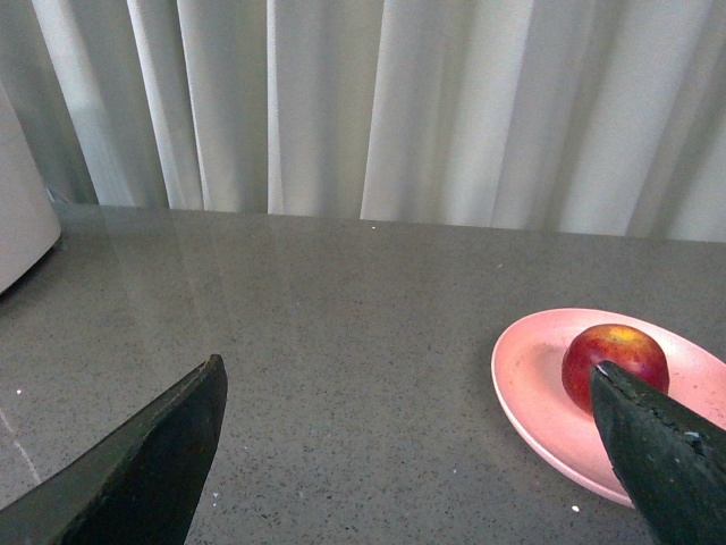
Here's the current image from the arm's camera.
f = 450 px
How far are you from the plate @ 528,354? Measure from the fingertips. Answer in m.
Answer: 0.390
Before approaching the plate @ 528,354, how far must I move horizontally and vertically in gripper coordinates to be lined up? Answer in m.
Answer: right 0.158; down 0.223
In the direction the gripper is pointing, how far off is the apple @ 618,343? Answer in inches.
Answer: 8.5
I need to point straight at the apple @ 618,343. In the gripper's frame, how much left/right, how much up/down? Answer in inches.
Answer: right 7.9; down 6.3
